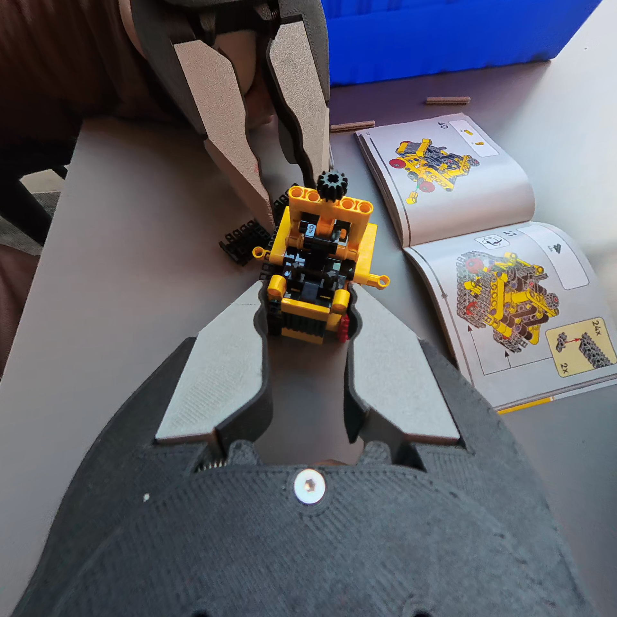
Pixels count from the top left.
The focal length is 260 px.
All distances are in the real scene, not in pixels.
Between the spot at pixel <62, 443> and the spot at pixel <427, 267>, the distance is 244mm.
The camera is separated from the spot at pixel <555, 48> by 244mm.
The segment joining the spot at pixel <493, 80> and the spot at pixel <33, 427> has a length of 457mm.
